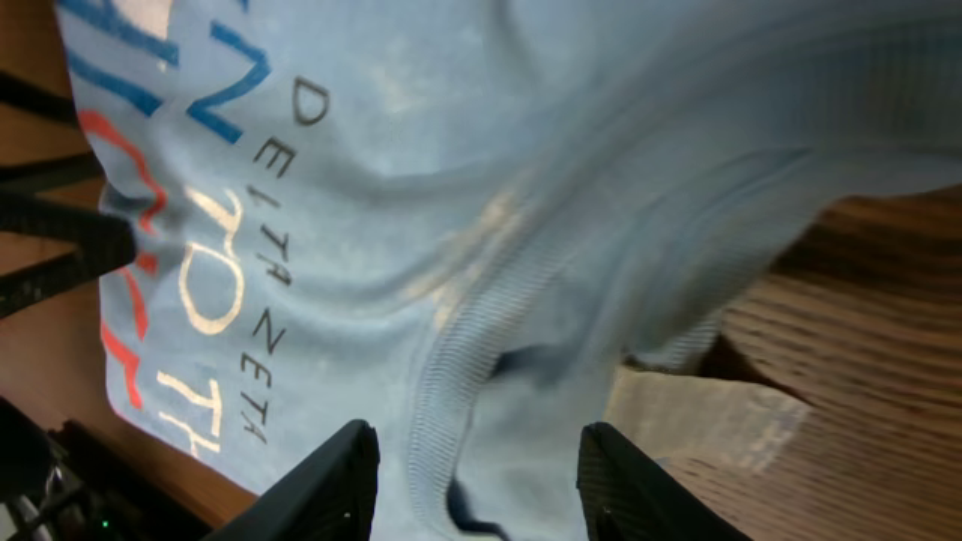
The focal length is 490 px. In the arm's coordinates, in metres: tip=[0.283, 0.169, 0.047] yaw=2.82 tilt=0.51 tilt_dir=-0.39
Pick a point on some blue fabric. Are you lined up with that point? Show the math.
Blue fabric: pixel (456, 194)
Where the gripper would land: (569, 328)
Offset right in the image ~ -0.034 m
Offset up in the image ~ 0.035 m
Image right, in the arm's axes = (cos(yaw), sin(yaw)) = (cos(2.82), sin(2.82)) = (-0.949, 0.316)
Image up, in the arm's axes = (-sin(yaw), cos(yaw)) = (-0.316, -0.949)
Move = offset right * image right + offset up * image up = -0.034 * (-0.949, 0.316) + 0.035 * (-0.316, -0.949) = (0.021, -0.044) m
Goal = tip + move = (0.283, 0.169) + (0.021, -0.044) = (0.304, 0.125) m
Length of the move = sqrt(0.021**2 + (-0.044)**2) = 0.049 m
Lined up (within 0.02 m)? 0.049 >= 0.02, so no
